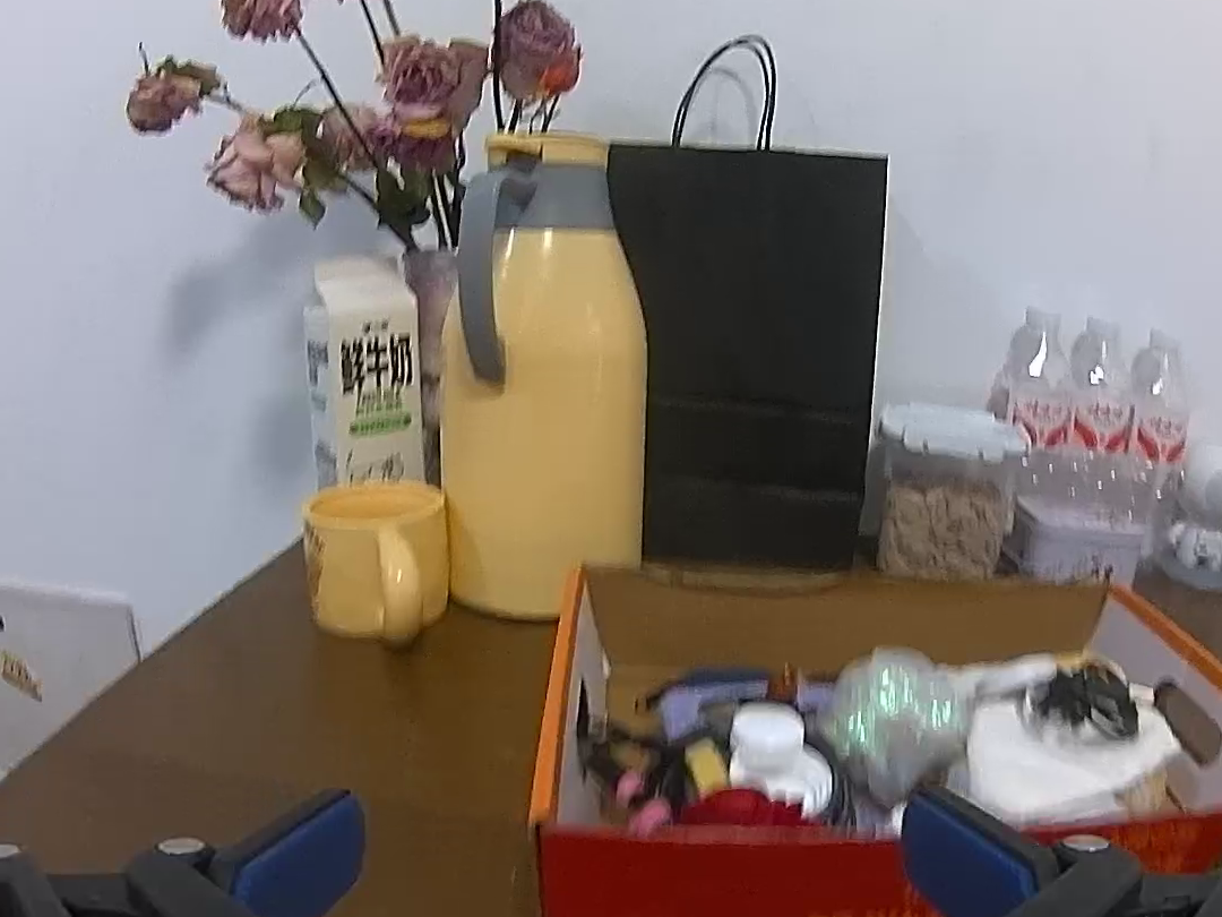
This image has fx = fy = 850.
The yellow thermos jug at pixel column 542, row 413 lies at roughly 50.8 centimeters from the camera.
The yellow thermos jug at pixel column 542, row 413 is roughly 13.1 centimeters across.
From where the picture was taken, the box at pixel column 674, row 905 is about 25.5 centimeters away.
